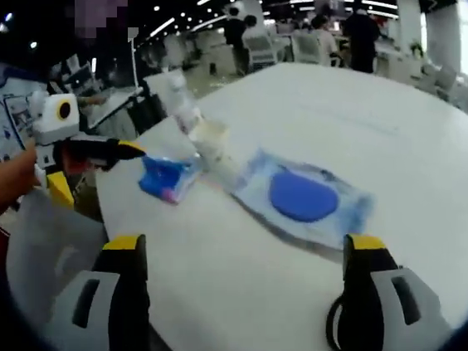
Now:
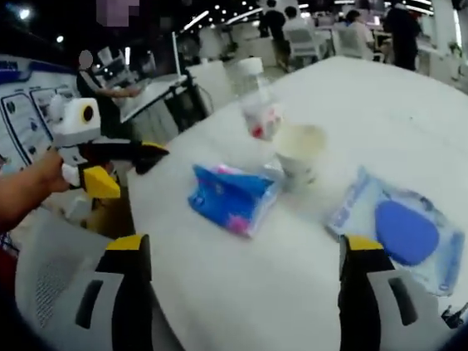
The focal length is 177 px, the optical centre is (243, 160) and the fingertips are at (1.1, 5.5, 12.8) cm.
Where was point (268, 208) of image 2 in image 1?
[191, 183]
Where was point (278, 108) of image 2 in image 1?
[198, 109]
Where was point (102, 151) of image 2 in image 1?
[79, 148]
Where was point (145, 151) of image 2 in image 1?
[120, 151]
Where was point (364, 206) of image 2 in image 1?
[261, 177]
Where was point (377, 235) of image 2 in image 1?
[270, 199]
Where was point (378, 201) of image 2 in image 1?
[274, 173]
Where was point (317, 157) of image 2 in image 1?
[220, 142]
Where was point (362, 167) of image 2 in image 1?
[261, 148]
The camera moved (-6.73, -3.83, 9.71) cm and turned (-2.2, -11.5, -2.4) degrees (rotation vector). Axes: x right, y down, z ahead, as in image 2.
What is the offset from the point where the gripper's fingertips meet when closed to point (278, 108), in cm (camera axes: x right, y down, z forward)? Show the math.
Match in image 1: (198, 109)
Lens distortion: too large to triangulate
Depth by eye: about 23.5 cm
Right of the camera: about 4.9 cm
Down from the camera: about -7.3 cm
From the fingertips = (right, down, depth) - fingertips = (4.9, -7.3, 23.5) - (1.1, 5.5, 12.8) = (3.8, -12.8, 10.7) cm
Between the fingers? no
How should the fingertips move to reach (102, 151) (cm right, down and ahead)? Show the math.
Match in image 1: (79, 148)
Lens distortion: too large to triangulate
Depth by eye: about 21.0 cm
Right of the camera: about -21.9 cm
Down from the camera: about -1.4 cm
From the fingertips = (right, down, depth) - fingertips = (-21.9, -1.4, 21.0) - (1.1, 5.5, 12.8) = (-23.0, -6.9, 8.2) cm
Between the fingers? no
